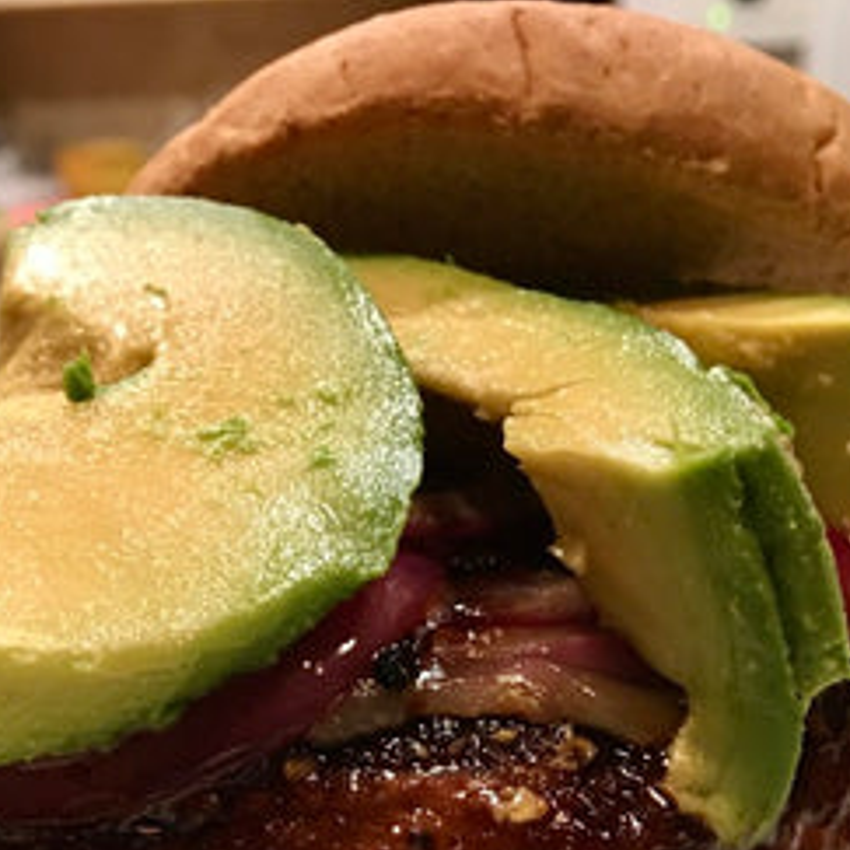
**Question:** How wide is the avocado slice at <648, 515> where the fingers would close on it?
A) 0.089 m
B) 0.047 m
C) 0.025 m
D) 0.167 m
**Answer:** C)

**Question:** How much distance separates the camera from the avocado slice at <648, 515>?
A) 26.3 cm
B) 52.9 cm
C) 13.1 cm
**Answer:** A)

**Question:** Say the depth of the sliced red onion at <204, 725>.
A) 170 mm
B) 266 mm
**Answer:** B)

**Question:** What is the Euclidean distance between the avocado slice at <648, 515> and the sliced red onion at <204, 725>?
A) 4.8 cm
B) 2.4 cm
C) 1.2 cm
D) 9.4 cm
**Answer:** A)

